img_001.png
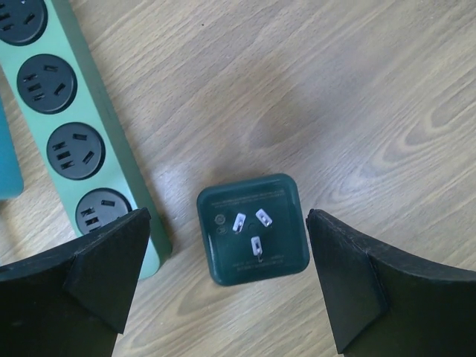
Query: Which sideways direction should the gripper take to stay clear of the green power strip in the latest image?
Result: right
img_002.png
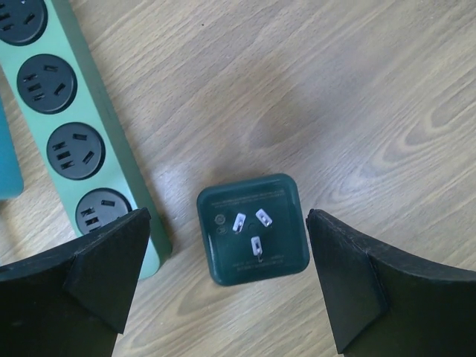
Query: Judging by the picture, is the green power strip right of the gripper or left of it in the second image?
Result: left
